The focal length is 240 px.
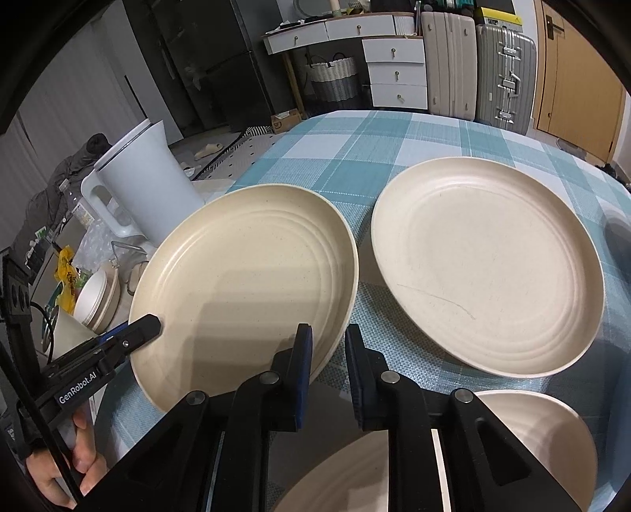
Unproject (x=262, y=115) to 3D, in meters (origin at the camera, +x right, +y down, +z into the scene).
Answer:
(-0.476, -1.142, 1.461)

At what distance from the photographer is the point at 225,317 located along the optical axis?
15.4 cm

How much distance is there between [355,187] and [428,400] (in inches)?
6.61

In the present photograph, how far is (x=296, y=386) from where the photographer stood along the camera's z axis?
7.2 cm

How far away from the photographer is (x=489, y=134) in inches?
8.78

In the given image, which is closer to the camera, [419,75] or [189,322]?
[189,322]

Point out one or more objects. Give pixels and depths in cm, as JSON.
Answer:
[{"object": "table", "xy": [355, 158], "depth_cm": 22.0}]

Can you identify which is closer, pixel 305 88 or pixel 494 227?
pixel 494 227

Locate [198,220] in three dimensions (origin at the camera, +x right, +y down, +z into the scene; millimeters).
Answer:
(-122, -48, 202)

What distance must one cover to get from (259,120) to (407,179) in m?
1.799

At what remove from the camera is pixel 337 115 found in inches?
12.28

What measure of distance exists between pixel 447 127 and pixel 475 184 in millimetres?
144

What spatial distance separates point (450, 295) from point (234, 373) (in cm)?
13.5

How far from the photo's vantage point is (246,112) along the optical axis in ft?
4.850

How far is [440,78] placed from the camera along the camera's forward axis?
0.874 meters

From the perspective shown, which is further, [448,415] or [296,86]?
[296,86]

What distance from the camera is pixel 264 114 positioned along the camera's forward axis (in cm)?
144.5

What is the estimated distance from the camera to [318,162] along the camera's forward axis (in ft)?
0.744
